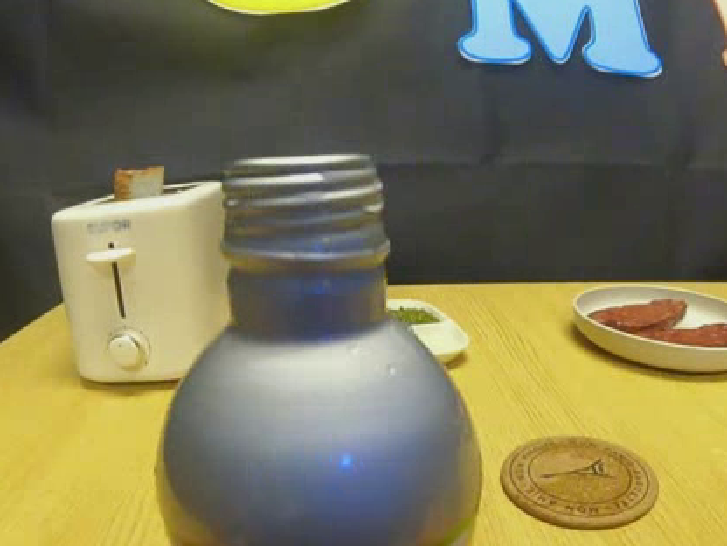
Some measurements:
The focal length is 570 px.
The scene depth at the spot at (93, 387) is 41.9 cm.
For the spot at (320, 298) versus the spot at (329, 90), closer to the camera is the spot at (320, 298).
Between the spot at (93, 387) and the spot at (329, 90), the distance is 53.8 cm.
Between the spot at (289, 242) and the spot at (514, 394), the one that lies farther from the camera is the spot at (514, 394).
From the look of it, the spot at (394, 55) is 74.5 cm from the camera.
The camera is separated from the spot at (463, 258) by 79.8 cm.
